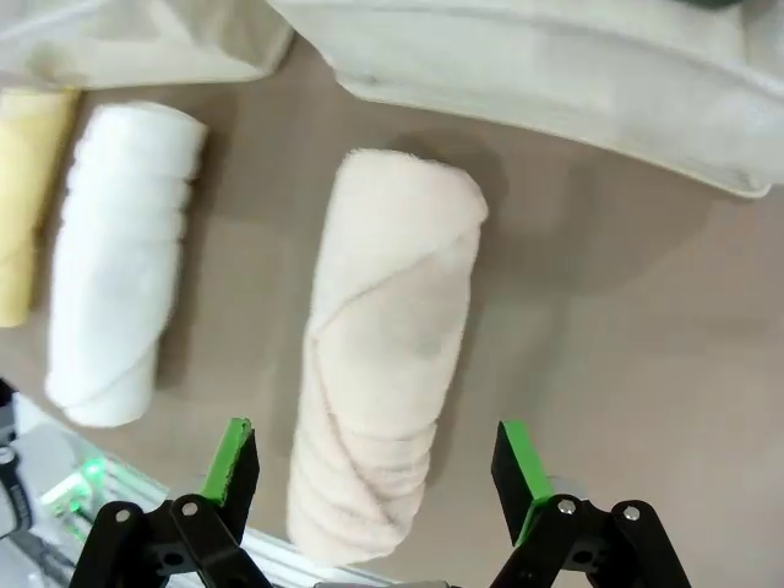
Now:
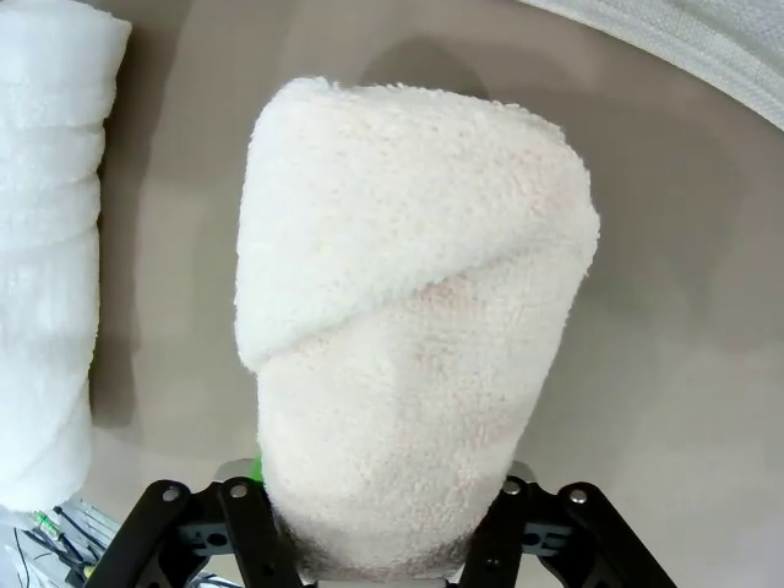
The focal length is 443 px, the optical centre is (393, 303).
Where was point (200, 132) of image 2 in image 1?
[247, 187]
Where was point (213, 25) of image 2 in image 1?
[255, 128]
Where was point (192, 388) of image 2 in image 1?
[230, 346]
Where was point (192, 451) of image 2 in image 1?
[224, 396]
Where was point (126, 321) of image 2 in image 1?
[192, 302]
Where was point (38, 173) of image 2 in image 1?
[156, 198]
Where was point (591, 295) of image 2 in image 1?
hidden
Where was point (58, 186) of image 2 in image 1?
[165, 209]
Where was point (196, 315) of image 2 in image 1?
[238, 294]
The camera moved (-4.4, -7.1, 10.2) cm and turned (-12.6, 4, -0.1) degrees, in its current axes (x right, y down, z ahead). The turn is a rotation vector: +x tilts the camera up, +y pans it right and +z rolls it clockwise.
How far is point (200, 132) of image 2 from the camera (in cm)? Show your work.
Same point in image 1: (247, 187)
Lens distortion: too large to triangulate
Estimated depth ≈ 13.6 cm
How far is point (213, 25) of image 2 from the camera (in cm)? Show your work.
Same point in image 1: (255, 128)
Lens distortion: too large to triangulate
Estimated depth ≈ 12.1 cm
